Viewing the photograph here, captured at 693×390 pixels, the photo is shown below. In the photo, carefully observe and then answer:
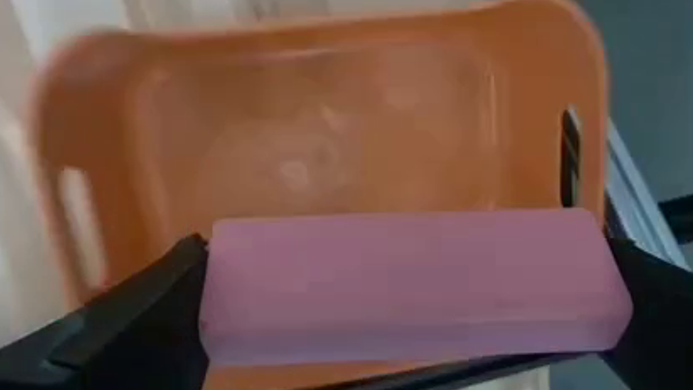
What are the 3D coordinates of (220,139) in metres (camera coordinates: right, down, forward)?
(-0.060, -0.027, 0.263)

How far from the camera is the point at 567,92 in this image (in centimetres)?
21.5

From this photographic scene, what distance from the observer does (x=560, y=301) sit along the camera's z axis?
0.094 metres

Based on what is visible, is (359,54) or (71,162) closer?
(71,162)

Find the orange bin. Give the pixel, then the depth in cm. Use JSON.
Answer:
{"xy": [327, 130], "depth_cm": 26.7}

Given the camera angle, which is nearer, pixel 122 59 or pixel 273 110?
pixel 122 59

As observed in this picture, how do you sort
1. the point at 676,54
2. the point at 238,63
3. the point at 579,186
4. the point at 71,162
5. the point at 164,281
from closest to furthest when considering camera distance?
1. the point at 164,281
2. the point at 71,162
3. the point at 579,186
4. the point at 238,63
5. the point at 676,54

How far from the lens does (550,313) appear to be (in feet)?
0.305

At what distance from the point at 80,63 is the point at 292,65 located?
0.097 metres

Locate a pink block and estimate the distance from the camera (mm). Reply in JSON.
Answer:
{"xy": [403, 282], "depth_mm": 97}

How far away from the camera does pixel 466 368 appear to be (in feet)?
1.036

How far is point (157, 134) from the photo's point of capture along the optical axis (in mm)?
259

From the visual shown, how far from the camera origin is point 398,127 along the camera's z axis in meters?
0.272

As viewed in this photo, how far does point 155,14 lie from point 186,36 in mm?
44

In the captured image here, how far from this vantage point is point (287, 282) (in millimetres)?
97

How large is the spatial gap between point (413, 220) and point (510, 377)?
273 millimetres

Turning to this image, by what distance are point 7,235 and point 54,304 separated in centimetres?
4.1

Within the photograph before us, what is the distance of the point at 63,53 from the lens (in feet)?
0.563

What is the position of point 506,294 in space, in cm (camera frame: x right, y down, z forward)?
(2.8, 1.7, 9.5)
